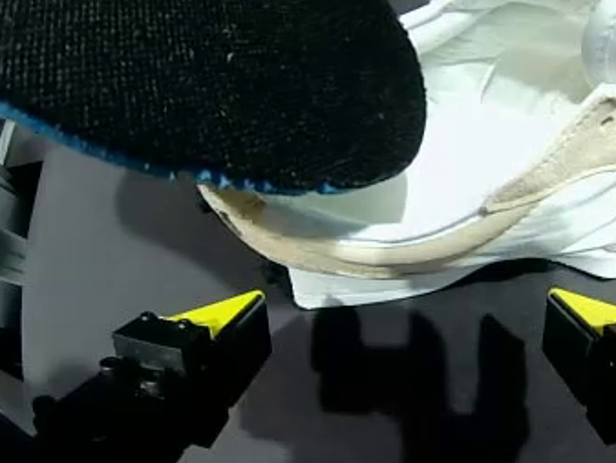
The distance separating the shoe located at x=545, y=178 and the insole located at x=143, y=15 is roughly 9.6 cm.
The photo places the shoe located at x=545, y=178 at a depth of 8.5 cm.
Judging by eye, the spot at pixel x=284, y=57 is 6.6 cm from the camera.
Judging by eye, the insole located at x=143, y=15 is 4.9 cm from the camera.
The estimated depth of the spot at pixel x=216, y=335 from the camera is 9.2 cm.
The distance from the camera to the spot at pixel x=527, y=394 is 15.2 cm.
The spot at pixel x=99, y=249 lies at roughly 23.9 cm from the camera.
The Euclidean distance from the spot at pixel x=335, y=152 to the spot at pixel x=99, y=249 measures 22.7 cm.
